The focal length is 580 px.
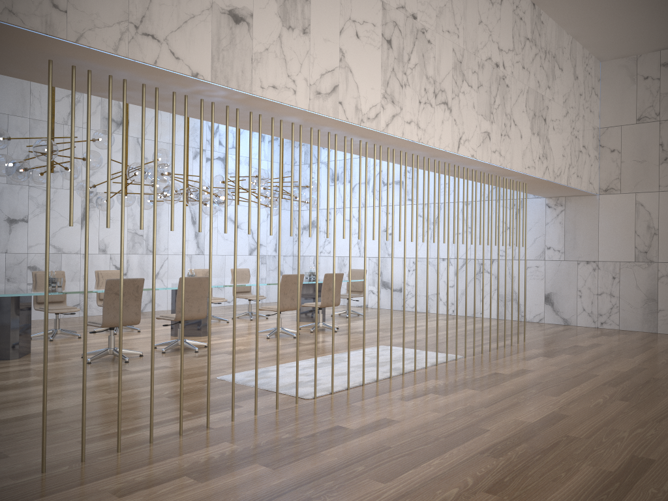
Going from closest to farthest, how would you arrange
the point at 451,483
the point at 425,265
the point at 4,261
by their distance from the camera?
the point at 451,483, the point at 4,261, the point at 425,265

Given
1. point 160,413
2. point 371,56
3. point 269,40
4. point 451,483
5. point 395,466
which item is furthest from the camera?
point 371,56

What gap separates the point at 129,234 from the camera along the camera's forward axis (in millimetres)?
12268

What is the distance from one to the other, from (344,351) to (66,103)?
299 inches

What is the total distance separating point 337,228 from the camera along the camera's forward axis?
49.2ft

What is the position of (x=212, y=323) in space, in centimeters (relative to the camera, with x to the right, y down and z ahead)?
(-226, 135, 1074)

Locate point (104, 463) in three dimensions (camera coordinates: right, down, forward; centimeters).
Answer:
(-142, 132, 359)

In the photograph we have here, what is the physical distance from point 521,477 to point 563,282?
8520 millimetres

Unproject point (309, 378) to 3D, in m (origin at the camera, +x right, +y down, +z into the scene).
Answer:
(-0.25, 1.33, 6.00)

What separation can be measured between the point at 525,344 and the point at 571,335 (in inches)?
61.4

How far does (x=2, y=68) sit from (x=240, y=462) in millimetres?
2970

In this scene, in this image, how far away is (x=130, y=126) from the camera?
483 inches

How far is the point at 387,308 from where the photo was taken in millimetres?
13957

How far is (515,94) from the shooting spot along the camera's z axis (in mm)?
7906

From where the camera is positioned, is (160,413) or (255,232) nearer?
(160,413)

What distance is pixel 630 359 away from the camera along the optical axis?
7508mm

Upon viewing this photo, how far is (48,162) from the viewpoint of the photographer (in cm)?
343

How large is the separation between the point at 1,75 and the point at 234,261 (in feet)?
27.6

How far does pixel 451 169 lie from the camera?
26.2ft

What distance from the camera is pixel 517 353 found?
784cm

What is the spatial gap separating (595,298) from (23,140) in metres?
11.0

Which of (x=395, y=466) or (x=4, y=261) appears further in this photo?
(x=4, y=261)

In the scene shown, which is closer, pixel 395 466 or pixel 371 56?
pixel 395 466
